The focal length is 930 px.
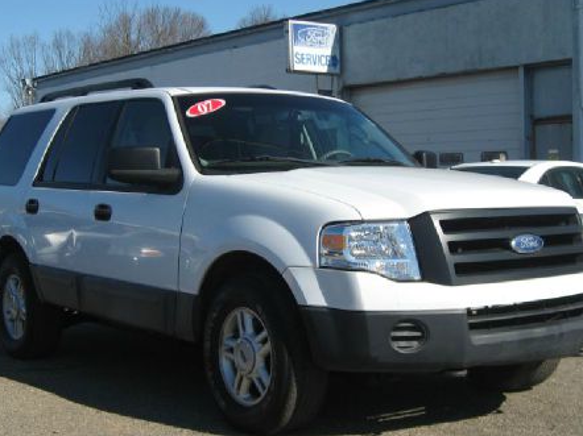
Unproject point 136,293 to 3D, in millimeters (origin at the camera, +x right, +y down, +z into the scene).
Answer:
(-981, 476, 5914)

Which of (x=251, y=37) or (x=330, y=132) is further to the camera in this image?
(x=251, y=37)

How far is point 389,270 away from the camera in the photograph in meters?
4.61

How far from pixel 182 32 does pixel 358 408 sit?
56492 millimetres

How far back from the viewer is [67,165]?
23.1ft

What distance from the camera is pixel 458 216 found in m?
4.74

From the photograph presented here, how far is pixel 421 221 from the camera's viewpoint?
4.65 meters

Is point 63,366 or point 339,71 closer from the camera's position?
point 63,366

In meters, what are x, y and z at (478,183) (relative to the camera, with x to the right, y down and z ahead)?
(1.05, -0.19, 5.22)

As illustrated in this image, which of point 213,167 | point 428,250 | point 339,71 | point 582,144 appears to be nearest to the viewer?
point 428,250

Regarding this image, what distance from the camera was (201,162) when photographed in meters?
5.69

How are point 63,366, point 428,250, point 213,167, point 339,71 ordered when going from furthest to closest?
1. point 339,71
2. point 63,366
3. point 213,167
4. point 428,250

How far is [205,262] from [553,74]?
1498cm

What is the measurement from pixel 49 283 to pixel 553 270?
3759mm

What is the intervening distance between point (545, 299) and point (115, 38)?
2170 inches

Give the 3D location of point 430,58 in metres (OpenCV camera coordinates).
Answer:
(3.10, -3.55, 20.72)

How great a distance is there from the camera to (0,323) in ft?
25.5

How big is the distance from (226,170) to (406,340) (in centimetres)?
167

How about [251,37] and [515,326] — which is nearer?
[515,326]

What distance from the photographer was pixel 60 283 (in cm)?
681

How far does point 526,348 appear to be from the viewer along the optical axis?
189 inches

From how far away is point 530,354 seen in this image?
4836 millimetres

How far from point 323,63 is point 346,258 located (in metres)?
18.4
